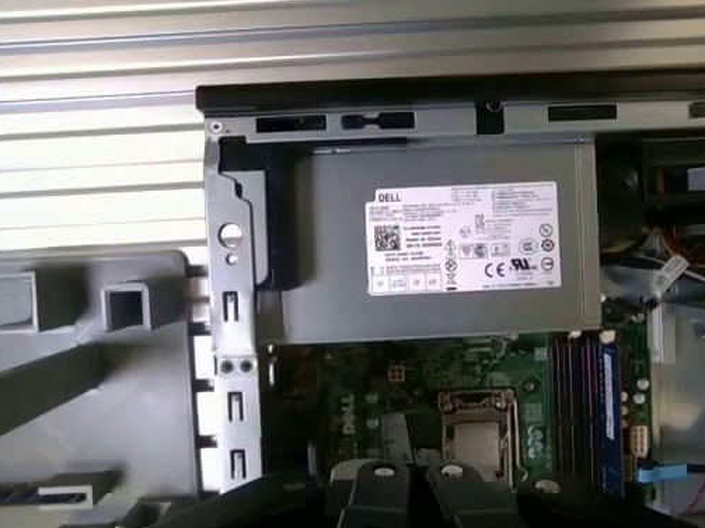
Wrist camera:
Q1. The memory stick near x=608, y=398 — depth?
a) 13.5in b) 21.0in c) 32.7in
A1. a

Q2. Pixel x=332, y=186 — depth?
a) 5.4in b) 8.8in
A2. b

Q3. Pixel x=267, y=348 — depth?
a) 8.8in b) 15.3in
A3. a

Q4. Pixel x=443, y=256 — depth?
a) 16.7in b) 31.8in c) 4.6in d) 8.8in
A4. d

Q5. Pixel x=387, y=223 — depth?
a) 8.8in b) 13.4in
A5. a

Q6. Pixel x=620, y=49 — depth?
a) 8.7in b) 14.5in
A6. b

